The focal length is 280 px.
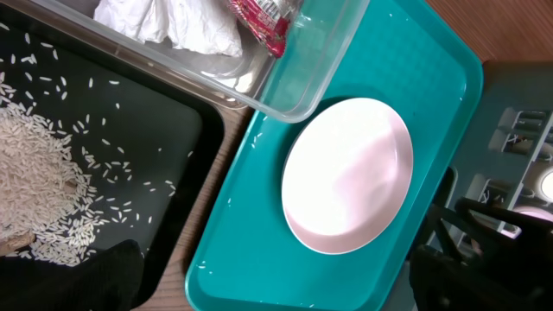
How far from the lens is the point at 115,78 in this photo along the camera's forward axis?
222 millimetres

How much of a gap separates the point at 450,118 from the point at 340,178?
20.3 centimetres

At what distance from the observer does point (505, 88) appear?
14.89 inches

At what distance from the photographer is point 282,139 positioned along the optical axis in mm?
297

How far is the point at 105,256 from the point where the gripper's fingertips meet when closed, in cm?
5.1

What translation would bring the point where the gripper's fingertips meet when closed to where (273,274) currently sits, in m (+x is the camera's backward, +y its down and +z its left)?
(-0.237, 0.106, 0.005)

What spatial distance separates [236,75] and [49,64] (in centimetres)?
13.9

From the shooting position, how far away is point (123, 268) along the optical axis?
0.084 meters

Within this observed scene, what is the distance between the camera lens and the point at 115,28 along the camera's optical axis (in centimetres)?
19.9

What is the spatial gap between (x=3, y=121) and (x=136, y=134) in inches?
3.38

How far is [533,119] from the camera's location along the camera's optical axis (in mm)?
343

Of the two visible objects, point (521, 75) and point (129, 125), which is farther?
point (521, 75)

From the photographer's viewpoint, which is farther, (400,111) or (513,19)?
(513,19)

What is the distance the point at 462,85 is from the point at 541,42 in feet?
0.649

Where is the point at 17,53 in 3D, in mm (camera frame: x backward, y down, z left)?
(-195, -72, 183)

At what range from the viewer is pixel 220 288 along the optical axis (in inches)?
12.05

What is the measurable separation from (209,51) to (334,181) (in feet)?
0.657

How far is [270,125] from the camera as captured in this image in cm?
28.8

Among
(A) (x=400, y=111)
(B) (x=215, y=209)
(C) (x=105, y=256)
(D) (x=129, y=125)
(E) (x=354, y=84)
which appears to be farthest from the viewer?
(A) (x=400, y=111)

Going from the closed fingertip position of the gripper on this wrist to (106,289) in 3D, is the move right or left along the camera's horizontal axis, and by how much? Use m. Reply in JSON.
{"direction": "left", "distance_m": 0.046}

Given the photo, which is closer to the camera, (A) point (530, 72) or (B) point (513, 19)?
(A) point (530, 72)

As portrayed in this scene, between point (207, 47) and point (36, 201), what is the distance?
183mm

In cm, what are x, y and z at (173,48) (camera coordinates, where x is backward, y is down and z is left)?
(-22.7, -8.8, 8.5)

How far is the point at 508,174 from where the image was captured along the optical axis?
0.346 meters

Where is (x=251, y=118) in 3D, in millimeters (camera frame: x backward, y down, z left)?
(-281, -38, 27)

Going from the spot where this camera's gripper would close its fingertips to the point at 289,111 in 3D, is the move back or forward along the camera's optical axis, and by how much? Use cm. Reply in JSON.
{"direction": "forward", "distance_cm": 9.7}

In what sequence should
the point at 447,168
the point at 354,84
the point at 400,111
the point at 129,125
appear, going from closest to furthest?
the point at 129,125 → the point at 354,84 → the point at 400,111 → the point at 447,168
